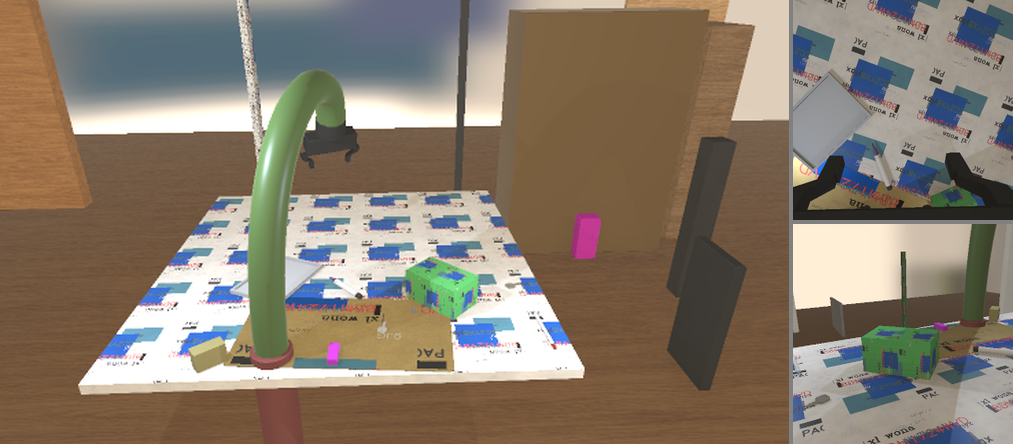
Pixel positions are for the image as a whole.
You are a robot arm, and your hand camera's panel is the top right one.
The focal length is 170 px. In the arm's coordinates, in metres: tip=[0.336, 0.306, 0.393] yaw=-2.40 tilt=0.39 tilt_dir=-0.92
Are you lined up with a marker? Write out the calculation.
Marker: pixel (882, 168)
Spot straight below the gripper: (888, 109)
Gap right in the image ≈ -0.021 m
Gap up in the image ≈ -0.150 m
Image right, in the arm's axes = (cos(yaw), sin(yaw)) = (cos(-2.40), sin(-2.40)) = (-0.737, -0.675)
Image up, in the arm's axes = (-sin(yaw), cos(yaw)) = (0.675, -0.737)
Move = gap right × image right + gap up × image up = -0.021 × (-0.737, -0.675) + (-0.150) × (0.675, -0.737) = (-0.086, 0.125) m
New position = tip + move = (0.336, 0.306) + (-0.086, 0.125) = (0.250, 0.431) m
Distance to move = √((-0.086)² + 0.125²) = 0.152 m
Lined up (within 0.02 m)? 0.152 ≥ 0.02, so no
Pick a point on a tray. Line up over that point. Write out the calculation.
Tray: pixel (820, 122)
Spot straight below the gripper: (888, 109)
Gap right in the image ≈ -0.172 m
Gap up in the image ≈ -0.027 m
Image right, in the arm's axes = (cos(yaw), sin(yaw)) = (cos(-2.40), sin(-2.40)) = (-0.737, -0.675)
Image up, in the arm's axes = (-sin(yaw), cos(yaw)) = (0.675, -0.737)
Move = gap right × image right + gap up × image up = -0.172 × (-0.737, -0.675) + (-0.027) × (0.675, -0.737) = (0.109, 0.136) m
New position = tip + move = (0.336, 0.306) + (0.109, 0.136) = (0.445, 0.442) m
Distance to move = √(0.109² + 0.136²) = 0.174 m
Lined up before moving (within 0.02 m)? 0.174 ≥ 0.02, so no
